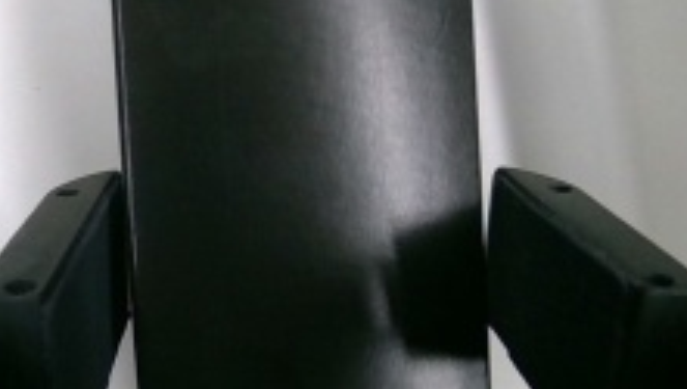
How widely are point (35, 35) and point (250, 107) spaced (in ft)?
0.24

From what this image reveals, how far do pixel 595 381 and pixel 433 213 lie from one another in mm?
27

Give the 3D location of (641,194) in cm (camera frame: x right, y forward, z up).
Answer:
(7.0, 17.1, 0.0)

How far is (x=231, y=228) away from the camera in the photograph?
0.08 metres

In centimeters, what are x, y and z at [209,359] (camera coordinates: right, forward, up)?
(-1.7, 8.4, -2.1)

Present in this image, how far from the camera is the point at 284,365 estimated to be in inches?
3.37

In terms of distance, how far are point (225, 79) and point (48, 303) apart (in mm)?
35

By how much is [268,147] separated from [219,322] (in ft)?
0.07

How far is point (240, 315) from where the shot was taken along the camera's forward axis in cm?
8.4

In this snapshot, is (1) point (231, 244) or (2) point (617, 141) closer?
(1) point (231, 244)

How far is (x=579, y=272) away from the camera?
0.08 meters

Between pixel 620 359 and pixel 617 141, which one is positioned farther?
pixel 617 141

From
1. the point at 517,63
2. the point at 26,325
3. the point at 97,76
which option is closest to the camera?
the point at 26,325

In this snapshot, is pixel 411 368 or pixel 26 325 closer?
pixel 26 325

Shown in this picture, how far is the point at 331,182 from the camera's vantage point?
87 millimetres

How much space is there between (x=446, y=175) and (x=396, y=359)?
0.080 feet

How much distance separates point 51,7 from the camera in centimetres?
13.2

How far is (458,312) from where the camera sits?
0.299 ft

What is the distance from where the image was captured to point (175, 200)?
0.08m

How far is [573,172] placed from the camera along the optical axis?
0.17 m

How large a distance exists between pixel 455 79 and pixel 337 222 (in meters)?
0.02

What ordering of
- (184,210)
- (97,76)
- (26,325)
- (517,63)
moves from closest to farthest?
(26,325) < (184,210) < (97,76) < (517,63)

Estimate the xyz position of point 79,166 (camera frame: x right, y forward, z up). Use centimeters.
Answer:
(-5.6, 13.6, 0.6)
